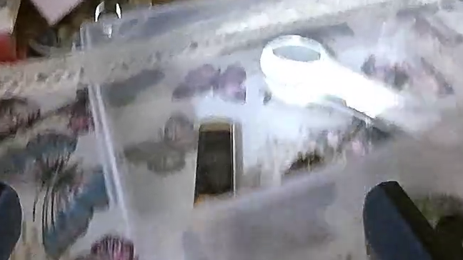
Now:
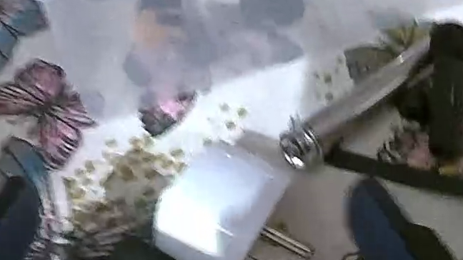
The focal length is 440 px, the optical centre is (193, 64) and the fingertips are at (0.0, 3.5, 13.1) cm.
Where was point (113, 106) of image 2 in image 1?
out of view
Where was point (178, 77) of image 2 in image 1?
[228, 255]
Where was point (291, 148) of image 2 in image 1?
out of view
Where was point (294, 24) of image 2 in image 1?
[324, 208]
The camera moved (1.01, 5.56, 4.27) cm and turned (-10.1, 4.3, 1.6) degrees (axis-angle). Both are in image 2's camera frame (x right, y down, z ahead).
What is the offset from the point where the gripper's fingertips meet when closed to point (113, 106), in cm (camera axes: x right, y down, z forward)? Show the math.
Same point in image 1: out of view, so can't triangulate
Depth ~ 16.8 cm
Right of the camera = (x - centre x) * depth / focal length = (113 - 193) * 16.8 / 440 = -3.1 cm
Down from the camera = (y - centre y) * depth / focal length = (106 - 64) * 16.8 / 440 = 1.6 cm
From the fingertips = (right, down, depth) - fingertips = (-3.1, 1.6, 16.8) - (0.0, 3.5, 13.1) = (-3.1, -1.9, 3.7) cm
Would closing now pinch that exact spot? no
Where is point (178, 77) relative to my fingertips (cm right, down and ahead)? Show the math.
Same point in image 1: (228, 255)
Lens distortion: too large to triangulate
Depth ~ 16.9 cm
Right of the camera = (x - centre x) * depth / focal length = (178 - 193) * 16.9 / 440 = -0.6 cm
Down from the camera = (y - centre y) * depth / focal length = (77 - 64) * 16.9 / 440 = 0.5 cm
From the fingertips = (right, down, depth) - fingertips = (-0.6, 0.5, 16.9) - (0.0, 3.5, 13.1) = (-0.6, -3.0, 3.8) cm
Would closing now pinch that exact spot? no
